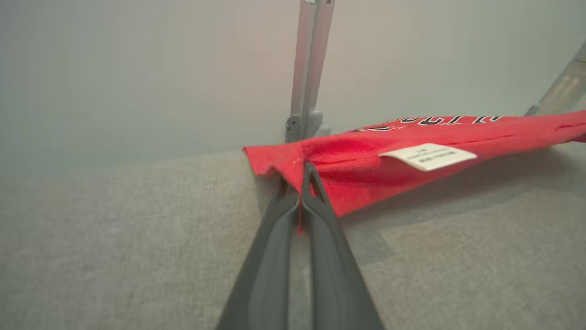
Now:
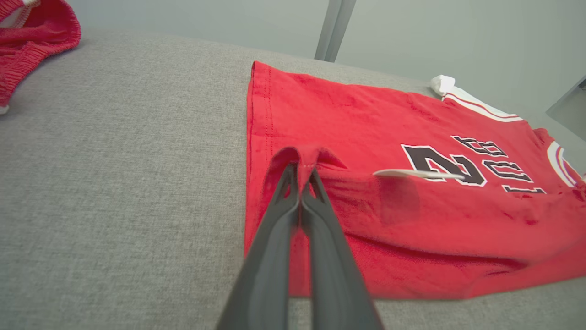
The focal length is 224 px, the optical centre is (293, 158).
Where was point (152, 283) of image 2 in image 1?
out of view
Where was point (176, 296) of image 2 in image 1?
out of view
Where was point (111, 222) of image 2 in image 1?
out of view
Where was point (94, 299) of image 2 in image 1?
out of view
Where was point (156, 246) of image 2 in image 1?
out of view
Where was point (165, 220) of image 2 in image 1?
out of view
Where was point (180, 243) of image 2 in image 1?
out of view
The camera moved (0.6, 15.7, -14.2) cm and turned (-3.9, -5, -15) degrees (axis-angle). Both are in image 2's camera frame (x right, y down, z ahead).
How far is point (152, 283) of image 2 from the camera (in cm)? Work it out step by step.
Match in image 1: out of view, so can't triangulate
Depth by eye: about 10.6 cm
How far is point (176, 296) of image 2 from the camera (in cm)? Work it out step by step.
Match in image 1: out of view, so can't triangulate
Depth by eye: about 10.5 cm
